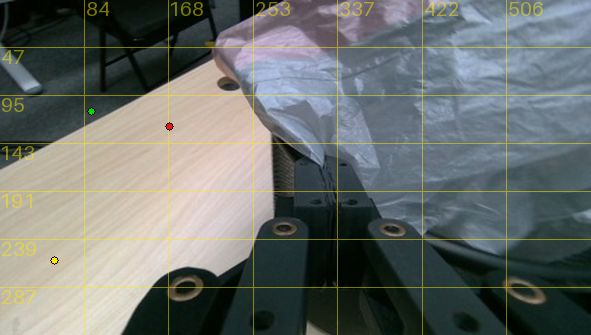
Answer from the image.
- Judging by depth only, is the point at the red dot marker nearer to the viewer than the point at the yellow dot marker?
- no
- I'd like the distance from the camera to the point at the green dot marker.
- Roughly 139.1 centimeters.
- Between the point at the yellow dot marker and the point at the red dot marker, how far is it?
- They're about 24.3 centimeters apart.
